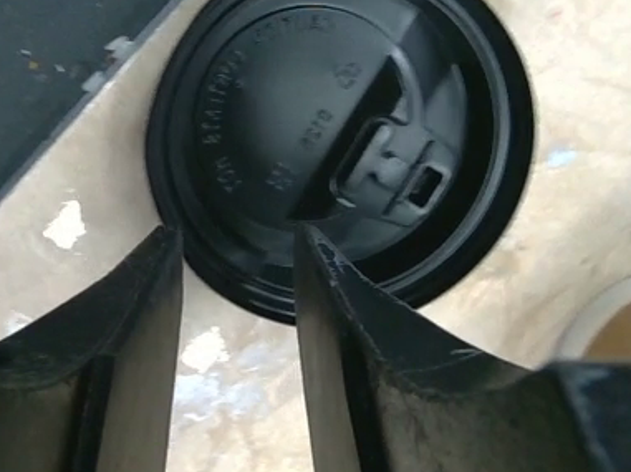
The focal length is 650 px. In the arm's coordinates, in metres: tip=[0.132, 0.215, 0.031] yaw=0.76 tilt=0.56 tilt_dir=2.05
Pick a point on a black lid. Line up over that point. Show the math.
Black lid: at (346, 93)
Going straight down, the gripper lands at: (224, 206)
Gap right in the picture ≈ 0.031 m
Gap up in the picture ≈ 0.028 m
Picture right, in the arm's axes = (cos(yaw), sin(yaw)) = (cos(0.76), sin(0.76)) = (0.725, 0.689)
Picture up, in the arm's axes = (-sin(yaw), cos(yaw)) = (-0.689, 0.725)
Move = gap right × picture right + gap up × picture up = 0.031 × (0.725, 0.689) + 0.028 × (-0.689, 0.725) = (0.003, 0.042) m
Goal = tip + move = (0.132, 0.215) + (0.003, 0.042) = (0.135, 0.257) m
Length of the move = √(0.003² + 0.042²) = 0.042 m
Lined up to begin with (within 0.02 m)? 0.042 ≥ 0.02, so no
